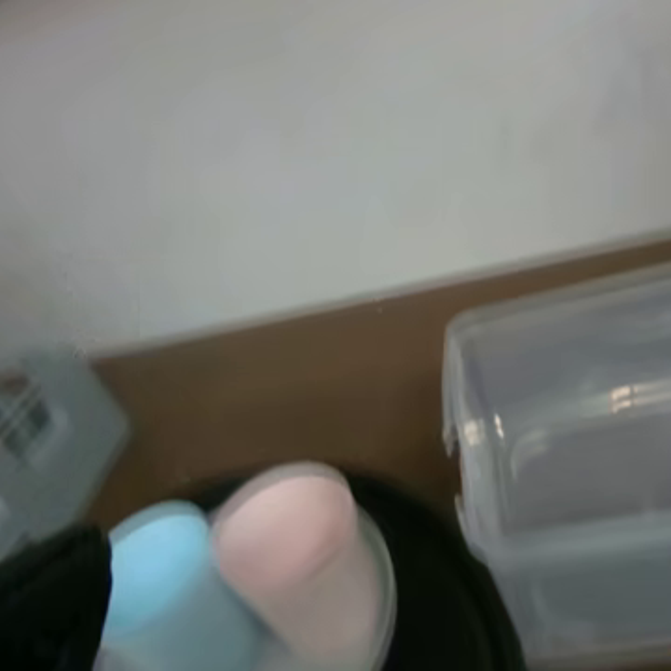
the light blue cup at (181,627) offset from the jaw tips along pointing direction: 13.4 cm.
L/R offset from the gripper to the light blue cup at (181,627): Left by 10.4 cm.
